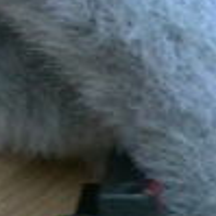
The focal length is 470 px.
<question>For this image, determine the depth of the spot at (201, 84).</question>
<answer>79 mm.</answer>
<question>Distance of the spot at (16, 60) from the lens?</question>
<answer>94 mm.</answer>
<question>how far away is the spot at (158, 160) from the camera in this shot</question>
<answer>81 mm.</answer>
